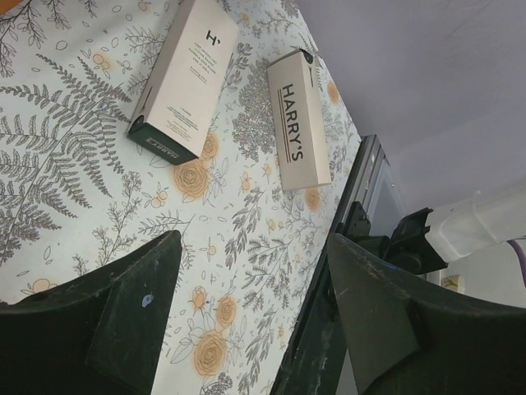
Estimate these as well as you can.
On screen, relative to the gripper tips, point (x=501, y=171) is higher.
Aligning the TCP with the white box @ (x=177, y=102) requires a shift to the left.
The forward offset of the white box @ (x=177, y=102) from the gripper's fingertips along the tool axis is 15 centimeters.
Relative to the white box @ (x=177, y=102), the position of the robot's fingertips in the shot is lower.
